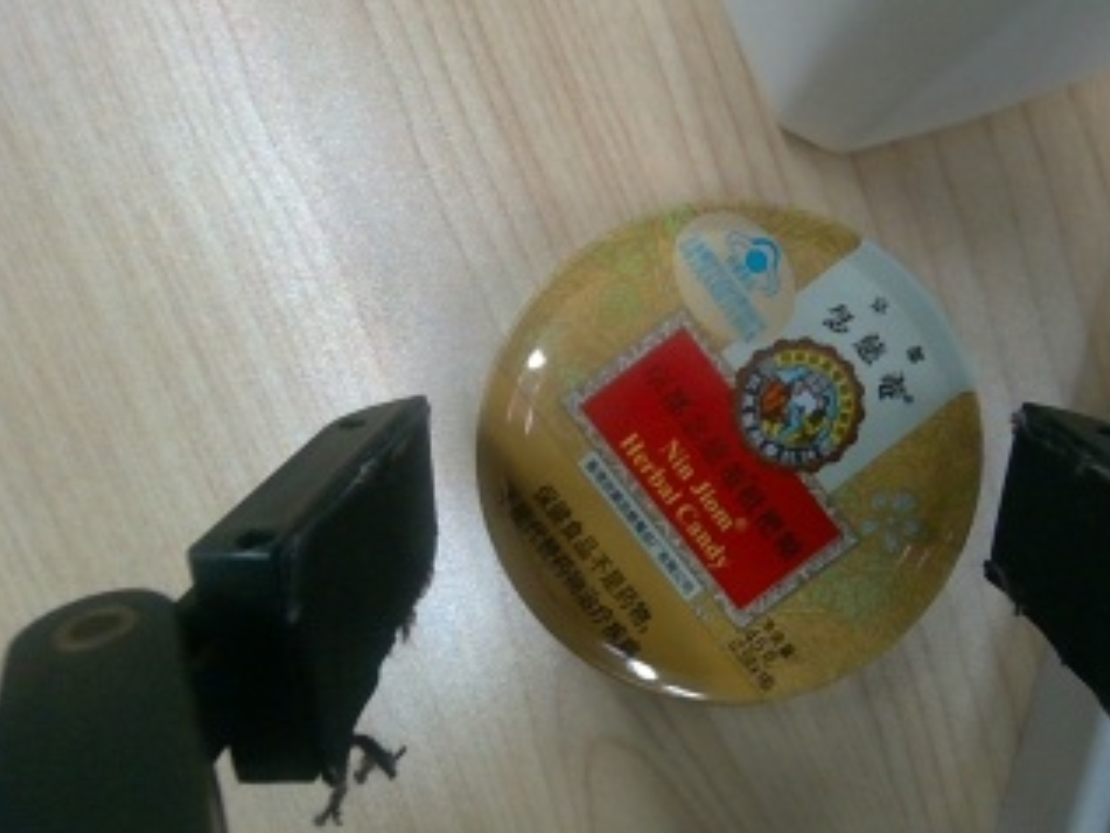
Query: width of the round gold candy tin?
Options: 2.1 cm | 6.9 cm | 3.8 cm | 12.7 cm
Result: 6.9 cm
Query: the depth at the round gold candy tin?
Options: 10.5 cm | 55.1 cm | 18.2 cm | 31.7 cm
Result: 10.5 cm
